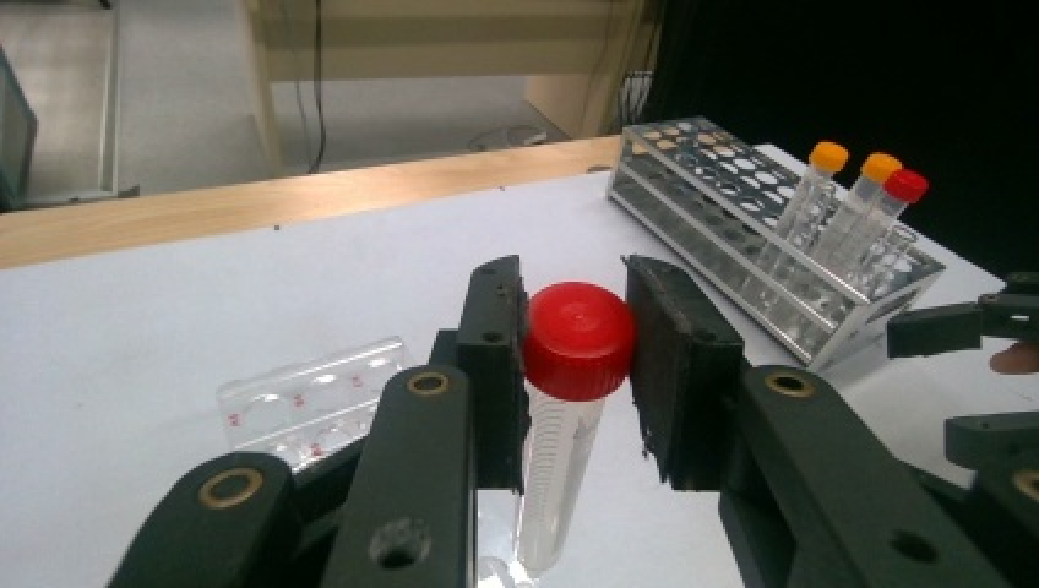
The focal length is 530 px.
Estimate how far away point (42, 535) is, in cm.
22.8
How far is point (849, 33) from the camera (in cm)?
104.7
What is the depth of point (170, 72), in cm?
216.0
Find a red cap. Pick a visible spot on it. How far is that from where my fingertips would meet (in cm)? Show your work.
Where the fingertips would meet: pixel (566, 303), depth ≈ 11.2 cm
Red cap: pixel (579, 346), depth ≈ 9.3 cm
Ahead = object depth − fingertip depth = 9.3 − 11.2 = -1.9 cm
Right of the fingertips ≈ 0.1 cm
Down from the fingertips ≈ 0.7 cm
Distance = √(ahead² + right² + down²) = √((-1.9)² + 0.1² + 0.7²) = 2.0 cm
